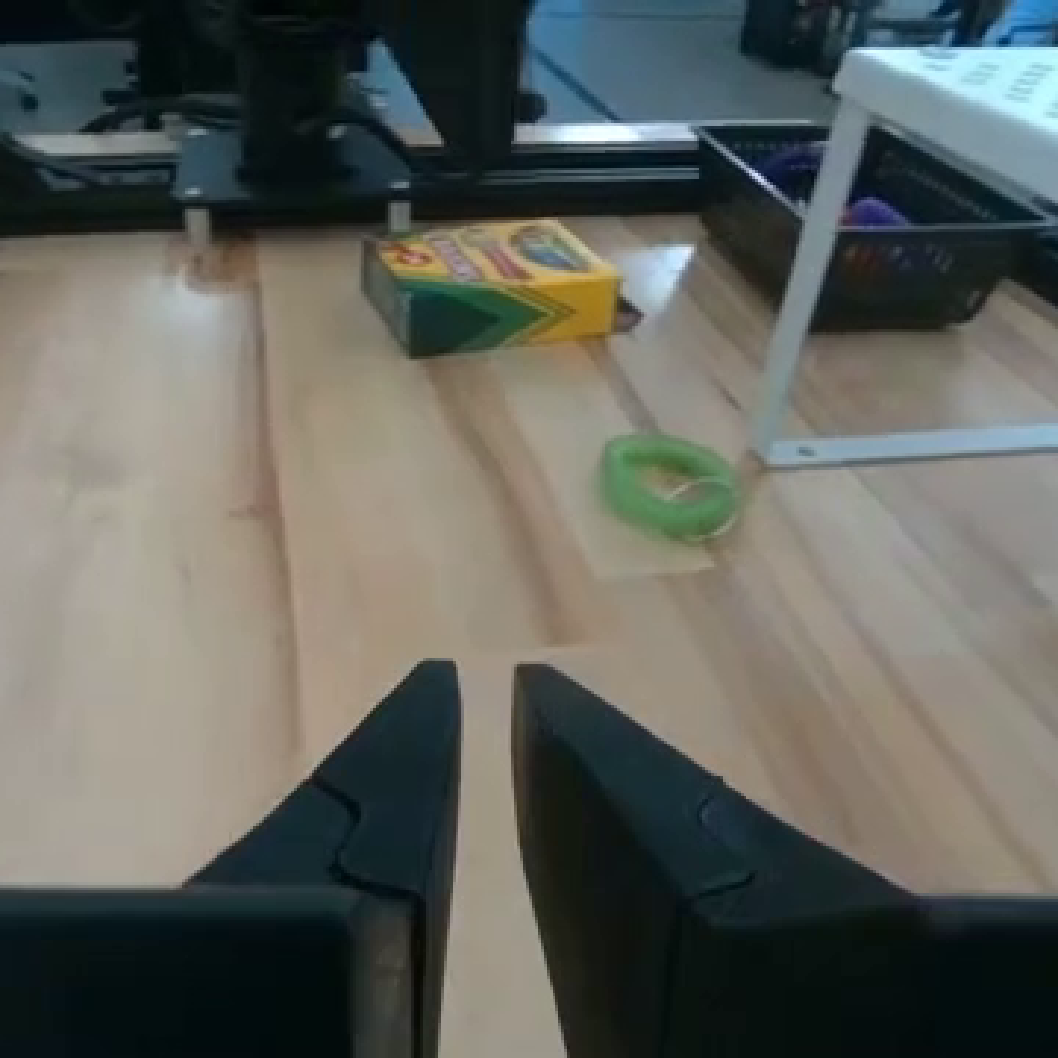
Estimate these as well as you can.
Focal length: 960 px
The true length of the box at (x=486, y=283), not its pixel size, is 110 mm.
